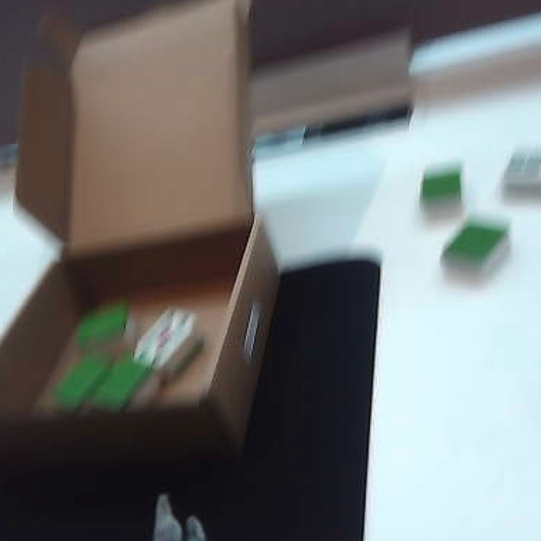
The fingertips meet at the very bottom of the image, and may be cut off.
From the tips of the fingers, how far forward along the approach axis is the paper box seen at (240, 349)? 28.7 cm
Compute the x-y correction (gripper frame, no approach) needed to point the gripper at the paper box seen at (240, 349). 0.3 cm right, then 18.1 cm down
